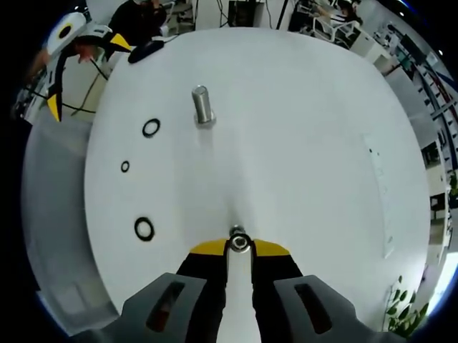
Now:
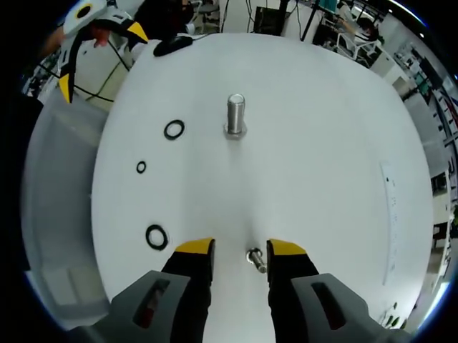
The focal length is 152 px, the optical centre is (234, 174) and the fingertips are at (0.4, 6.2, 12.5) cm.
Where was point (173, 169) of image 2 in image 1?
[153, 164]
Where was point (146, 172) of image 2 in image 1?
[130, 170]
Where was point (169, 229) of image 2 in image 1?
[154, 220]
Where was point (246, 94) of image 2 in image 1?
[215, 85]
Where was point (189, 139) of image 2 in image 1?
[165, 134]
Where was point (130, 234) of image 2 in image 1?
[122, 230]
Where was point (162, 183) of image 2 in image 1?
[144, 178]
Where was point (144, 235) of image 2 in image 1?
[133, 228]
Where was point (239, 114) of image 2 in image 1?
[205, 104]
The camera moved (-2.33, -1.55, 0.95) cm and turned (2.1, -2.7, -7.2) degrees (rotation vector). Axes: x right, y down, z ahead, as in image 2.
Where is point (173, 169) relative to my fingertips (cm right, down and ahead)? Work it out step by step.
In image 1: (153, 164)
Lens distortion: too large to triangulate
Depth: about 19.2 cm
Right of the camera: about -8.2 cm
Down from the camera: about -0.7 cm
Offset = (right, down, depth) - fingertips = (-8.2, -0.7, 19.2) - (0.4, 6.2, 12.5) = (-8.6, -6.9, 6.7) cm
Between the fingers? no
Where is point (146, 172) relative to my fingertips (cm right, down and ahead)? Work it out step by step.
In image 1: (130, 170)
Lens distortion: too large to triangulate
Depth: about 19.0 cm
Right of the camera: about -12.5 cm
Down from the camera: about -0.3 cm
Offset = (right, down, depth) - fingertips = (-12.5, -0.3, 19.0) - (0.4, 6.2, 12.5) = (-12.9, -6.5, 6.5) cm
Between the fingers? no
